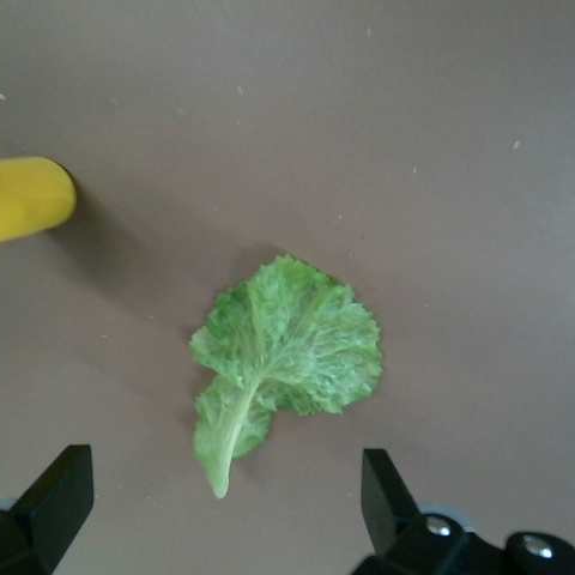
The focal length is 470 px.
Which lateral side of the fingertips, as seen in the photo, is the green lettuce leaf on? -> Right
Which vertical direction in the image leads the gripper toward the green lettuce leaf? -> Up
